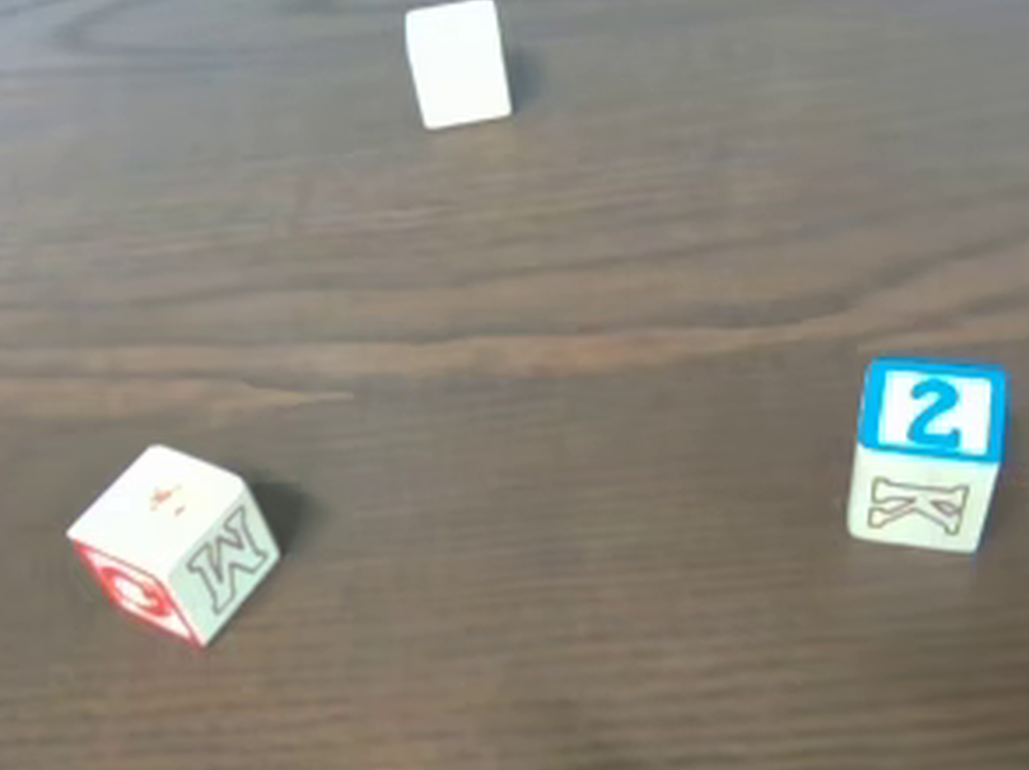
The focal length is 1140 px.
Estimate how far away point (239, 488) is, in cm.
25.9
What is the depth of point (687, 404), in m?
0.298
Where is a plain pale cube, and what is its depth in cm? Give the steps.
Position in the image: (456, 57)
Edges: (415, 71), (501, 56)
Size in pixels = √((501 - 415)² + (71 - 56)²) = 87 px
True size ≈ 3.0 cm
Distance = focal length × true size / size in pixels = 1140 × 3.0 / 87 = 39.3 cm
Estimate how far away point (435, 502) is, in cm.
28.7
